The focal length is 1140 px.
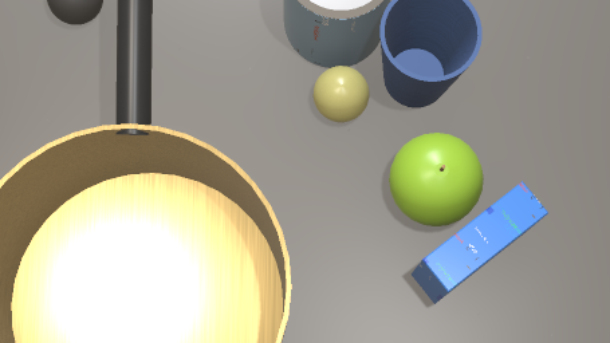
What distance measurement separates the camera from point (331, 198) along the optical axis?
0.811 meters

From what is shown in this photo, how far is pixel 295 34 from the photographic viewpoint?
79.7 centimetres

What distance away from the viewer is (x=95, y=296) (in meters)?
0.790

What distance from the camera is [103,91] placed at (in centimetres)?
82.7

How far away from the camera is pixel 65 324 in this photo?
30.92 inches

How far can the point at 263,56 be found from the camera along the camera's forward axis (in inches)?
32.84

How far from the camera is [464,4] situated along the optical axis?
0.745m

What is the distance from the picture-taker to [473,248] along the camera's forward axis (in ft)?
2.395
